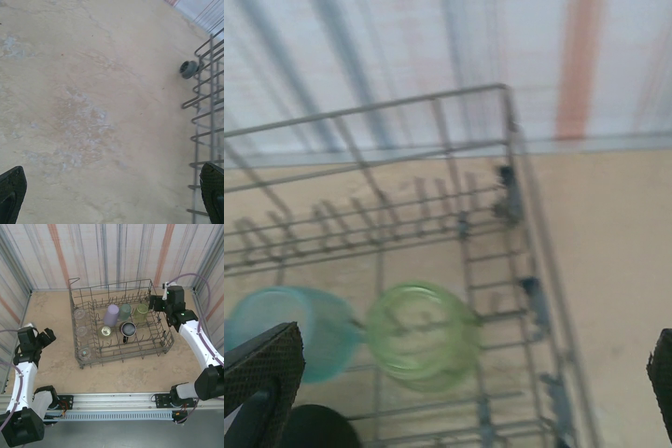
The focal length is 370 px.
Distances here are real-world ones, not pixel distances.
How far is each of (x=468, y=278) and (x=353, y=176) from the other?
0.228m

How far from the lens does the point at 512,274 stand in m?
0.390

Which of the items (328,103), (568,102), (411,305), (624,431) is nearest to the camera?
(411,305)

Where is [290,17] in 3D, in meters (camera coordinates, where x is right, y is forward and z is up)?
(-0.171, 0.406, 0.224)

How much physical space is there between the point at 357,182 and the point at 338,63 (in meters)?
0.149

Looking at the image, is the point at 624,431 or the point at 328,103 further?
the point at 328,103

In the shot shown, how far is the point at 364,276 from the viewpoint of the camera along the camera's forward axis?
1.387ft

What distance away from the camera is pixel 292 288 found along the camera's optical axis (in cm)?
26.1

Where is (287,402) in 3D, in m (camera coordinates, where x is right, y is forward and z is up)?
(-0.039, 0.091, -0.043)

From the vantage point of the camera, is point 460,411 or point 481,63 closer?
point 460,411

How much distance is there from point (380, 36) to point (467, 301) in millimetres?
307

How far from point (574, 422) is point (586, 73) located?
369 millimetres

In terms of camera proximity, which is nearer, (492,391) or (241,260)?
(492,391)

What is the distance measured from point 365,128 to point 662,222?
1.322 feet

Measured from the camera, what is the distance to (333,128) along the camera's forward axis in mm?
537

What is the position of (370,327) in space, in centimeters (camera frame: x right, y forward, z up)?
(-5.1, 24.7, -6.8)

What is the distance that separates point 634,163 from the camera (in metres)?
0.439

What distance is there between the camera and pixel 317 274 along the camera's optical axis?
1.426ft

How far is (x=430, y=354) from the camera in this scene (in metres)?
0.236

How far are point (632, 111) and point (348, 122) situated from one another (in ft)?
1.256

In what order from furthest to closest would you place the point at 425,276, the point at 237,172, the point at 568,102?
1. the point at 237,172
2. the point at 568,102
3. the point at 425,276

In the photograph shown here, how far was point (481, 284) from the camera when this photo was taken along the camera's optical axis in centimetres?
39.0

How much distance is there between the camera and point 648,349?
324 mm
